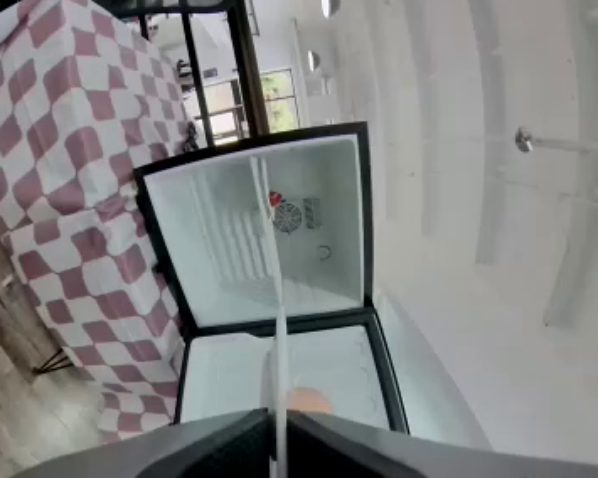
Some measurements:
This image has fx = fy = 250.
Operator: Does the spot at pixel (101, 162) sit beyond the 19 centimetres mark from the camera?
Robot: yes
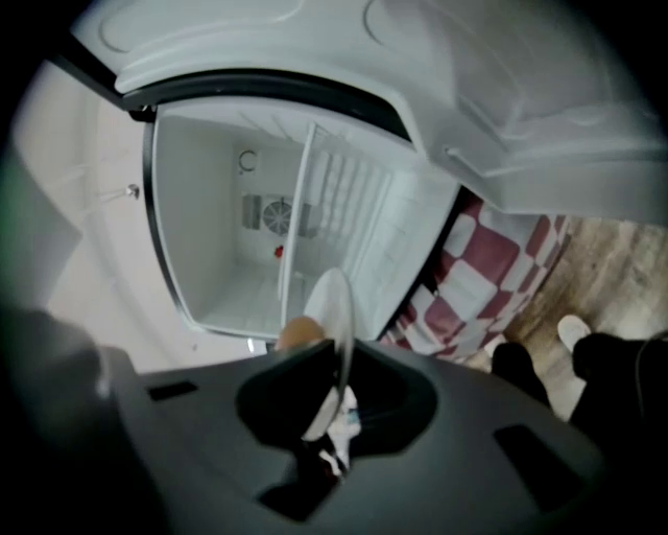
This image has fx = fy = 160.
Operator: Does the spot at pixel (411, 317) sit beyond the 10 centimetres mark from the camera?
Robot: yes
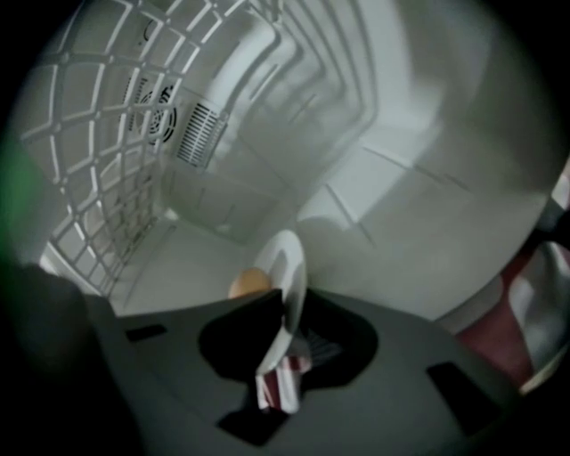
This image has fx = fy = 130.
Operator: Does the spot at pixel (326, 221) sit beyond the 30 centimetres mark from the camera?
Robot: no
